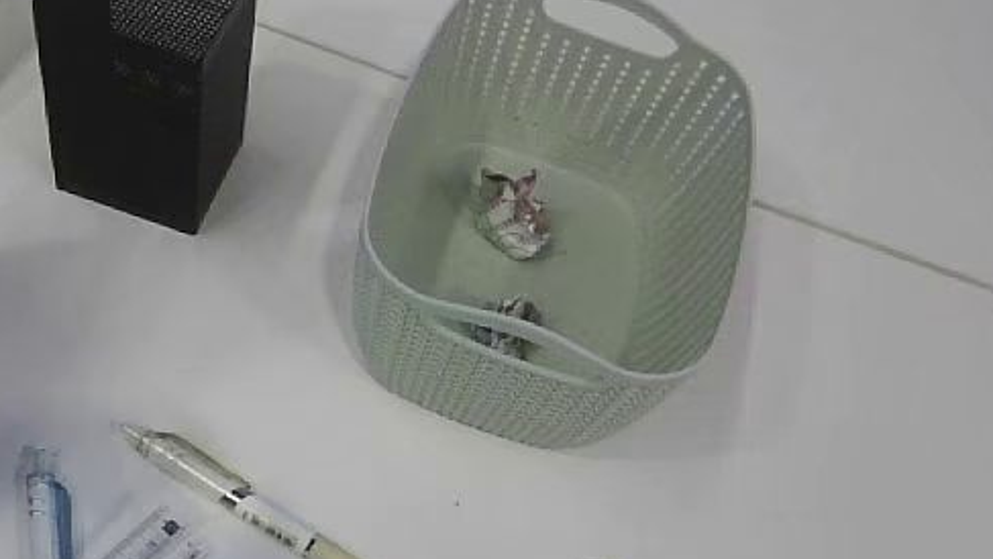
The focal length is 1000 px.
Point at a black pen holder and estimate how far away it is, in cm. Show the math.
Location: (141, 15)
Edges: (40, 69), (247, 89)
Size in pixels = sqrt((247 - 40)^2 + (89 - 69)^2) = 208 px
Actual size: about 9.5 cm
Depth = focal length * actual size / size in pixels = 1000 * 9.5 / 208 = 45.7 cm
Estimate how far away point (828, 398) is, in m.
0.501
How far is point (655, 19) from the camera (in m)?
0.482
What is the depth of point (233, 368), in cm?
45.1
